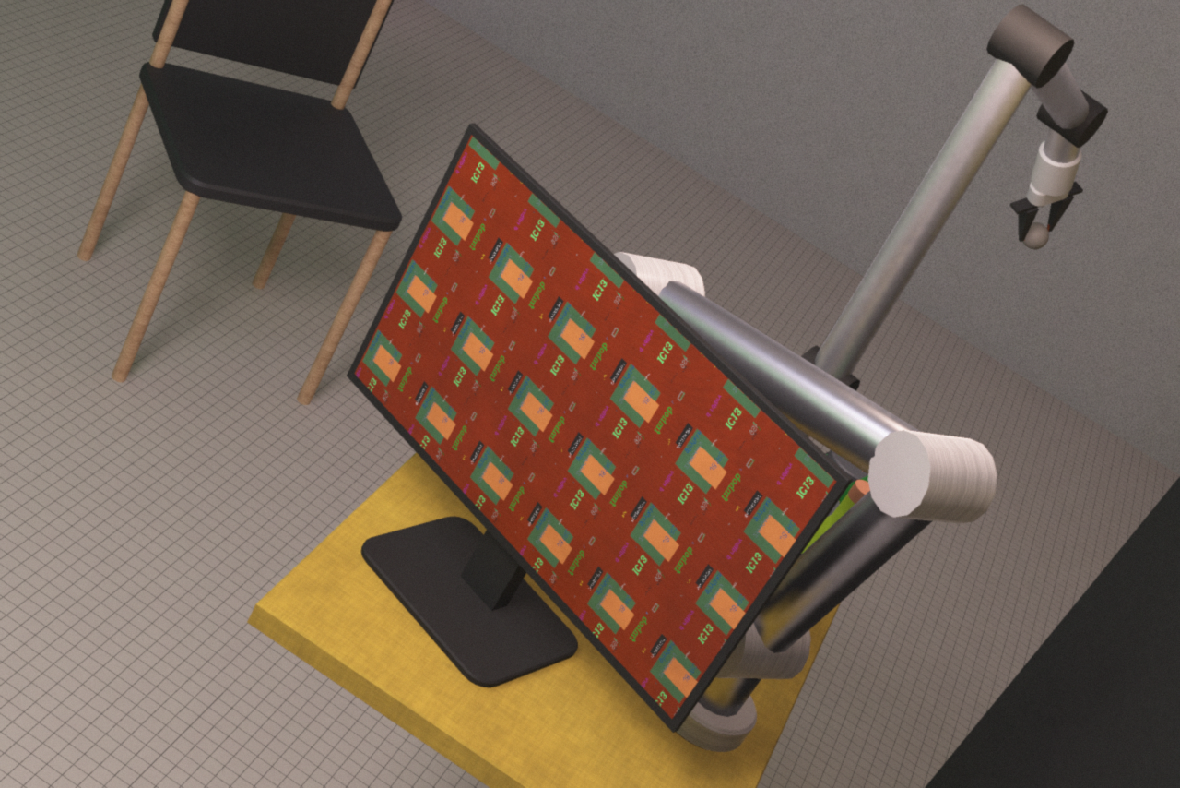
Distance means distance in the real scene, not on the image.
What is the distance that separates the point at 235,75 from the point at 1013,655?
93.56 inches

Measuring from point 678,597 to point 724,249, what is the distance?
11.119ft

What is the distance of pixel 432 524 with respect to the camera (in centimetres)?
198.4

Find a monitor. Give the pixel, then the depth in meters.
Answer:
(576, 450), 1.792 meters

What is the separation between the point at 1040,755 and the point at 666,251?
2.846 m

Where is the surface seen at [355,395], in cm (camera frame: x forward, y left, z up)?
(365.6, 48.1, -0.3)

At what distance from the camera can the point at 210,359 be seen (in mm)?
3526

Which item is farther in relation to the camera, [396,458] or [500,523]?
[396,458]

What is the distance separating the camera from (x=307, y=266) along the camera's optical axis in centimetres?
396.5

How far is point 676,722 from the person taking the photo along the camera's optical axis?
175.8 centimetres

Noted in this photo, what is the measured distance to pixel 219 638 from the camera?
9.618ft

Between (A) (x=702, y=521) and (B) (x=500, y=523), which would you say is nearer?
(A) (x=702, y=521)

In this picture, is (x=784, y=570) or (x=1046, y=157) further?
(x=1046, y=157)

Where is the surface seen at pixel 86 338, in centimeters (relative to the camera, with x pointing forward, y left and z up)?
(339.7, 95.9, 10.6)

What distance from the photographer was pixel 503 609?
1923 mm

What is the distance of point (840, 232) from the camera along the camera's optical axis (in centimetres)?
533.6

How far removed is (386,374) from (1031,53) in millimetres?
788

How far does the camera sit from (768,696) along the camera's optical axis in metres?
2.035
